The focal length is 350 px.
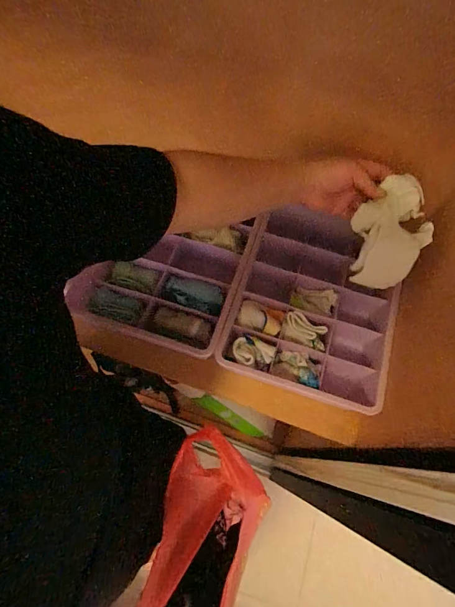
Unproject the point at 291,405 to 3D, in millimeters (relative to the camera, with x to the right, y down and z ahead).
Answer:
(101, 159, 540)

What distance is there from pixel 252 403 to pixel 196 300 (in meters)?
0.189

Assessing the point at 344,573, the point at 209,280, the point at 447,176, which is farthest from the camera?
the point at 344,573

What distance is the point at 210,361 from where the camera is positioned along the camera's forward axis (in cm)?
55.2

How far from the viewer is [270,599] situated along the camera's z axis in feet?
3.470

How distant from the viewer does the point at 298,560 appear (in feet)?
3.597

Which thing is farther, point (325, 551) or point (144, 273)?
point (325, 551)

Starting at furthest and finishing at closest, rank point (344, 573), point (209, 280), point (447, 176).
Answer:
point (344, 573) > point (209, 280) > point (447, 176)

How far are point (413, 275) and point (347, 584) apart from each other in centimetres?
105.0

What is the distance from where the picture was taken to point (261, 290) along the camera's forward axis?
55.6cm

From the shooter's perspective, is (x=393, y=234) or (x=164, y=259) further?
(x=164, y=259)

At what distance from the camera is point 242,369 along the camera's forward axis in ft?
1.574

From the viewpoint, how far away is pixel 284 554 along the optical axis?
1.104 meters

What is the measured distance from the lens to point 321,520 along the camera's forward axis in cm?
112.2

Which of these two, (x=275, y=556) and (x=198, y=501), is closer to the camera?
(x=198, y=501)

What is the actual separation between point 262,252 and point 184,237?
0.439 feet

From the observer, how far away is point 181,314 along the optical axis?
53.6 centimetres

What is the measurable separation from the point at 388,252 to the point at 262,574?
1.124 meters

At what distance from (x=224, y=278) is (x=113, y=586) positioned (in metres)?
0.416

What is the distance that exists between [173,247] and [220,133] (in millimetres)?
236

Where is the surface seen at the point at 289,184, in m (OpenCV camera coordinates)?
(0.081, -0.154, 0.445)

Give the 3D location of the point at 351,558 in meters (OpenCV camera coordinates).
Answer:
(0.385, 0.793, 1.072)

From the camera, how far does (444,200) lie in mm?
451
